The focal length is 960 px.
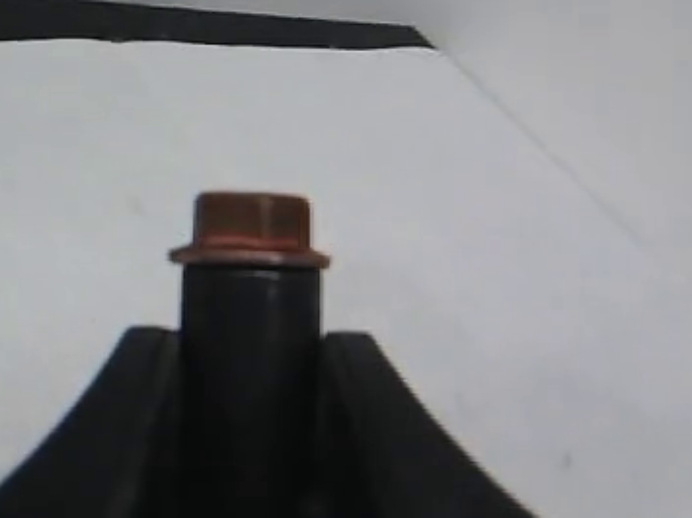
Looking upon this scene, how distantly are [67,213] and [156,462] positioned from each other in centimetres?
37.2

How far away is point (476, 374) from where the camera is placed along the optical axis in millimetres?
541

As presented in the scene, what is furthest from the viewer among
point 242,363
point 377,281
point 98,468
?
point 377,281

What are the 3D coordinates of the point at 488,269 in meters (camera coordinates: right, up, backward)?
(0.089, -0.006, -0.627)

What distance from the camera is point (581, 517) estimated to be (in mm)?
504

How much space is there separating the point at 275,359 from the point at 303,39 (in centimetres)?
64.6

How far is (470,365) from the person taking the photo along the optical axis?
54.3cm

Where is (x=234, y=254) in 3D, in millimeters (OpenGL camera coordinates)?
(-13, 0, -111)

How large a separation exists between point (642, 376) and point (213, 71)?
0.33 metres

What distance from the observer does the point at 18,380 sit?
1.209 feet

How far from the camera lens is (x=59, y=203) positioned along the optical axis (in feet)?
1.48

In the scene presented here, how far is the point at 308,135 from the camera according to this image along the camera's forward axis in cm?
62.8

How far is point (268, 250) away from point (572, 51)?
2.268 ft

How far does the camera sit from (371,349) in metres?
0.11

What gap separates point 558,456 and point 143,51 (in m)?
0.34

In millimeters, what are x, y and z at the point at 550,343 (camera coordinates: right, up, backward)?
(121, -49, -605)

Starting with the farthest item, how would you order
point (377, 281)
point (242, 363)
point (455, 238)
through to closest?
point (455, 238) > point (377, 281) > point (242, 363)

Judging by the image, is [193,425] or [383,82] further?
[383,82]

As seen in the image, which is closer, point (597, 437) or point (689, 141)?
point (597, 437)

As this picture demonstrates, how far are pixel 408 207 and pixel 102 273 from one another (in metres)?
0.25

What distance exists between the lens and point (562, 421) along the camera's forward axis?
0.55 m

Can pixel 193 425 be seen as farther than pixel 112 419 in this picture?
Yes

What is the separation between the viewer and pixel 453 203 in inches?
26.23
